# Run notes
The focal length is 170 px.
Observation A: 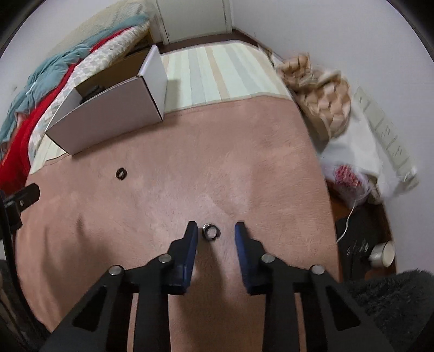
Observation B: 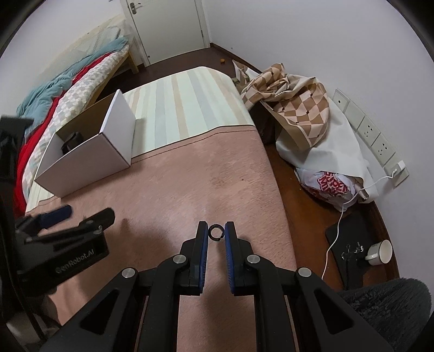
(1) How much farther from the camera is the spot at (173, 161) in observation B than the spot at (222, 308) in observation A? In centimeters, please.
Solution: 9.9 cm
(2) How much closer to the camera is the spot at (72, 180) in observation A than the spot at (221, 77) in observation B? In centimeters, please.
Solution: 11.4 cm
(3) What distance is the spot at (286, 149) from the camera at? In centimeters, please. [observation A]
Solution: 15.9 cm
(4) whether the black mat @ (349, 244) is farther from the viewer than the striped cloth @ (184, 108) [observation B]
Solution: yes
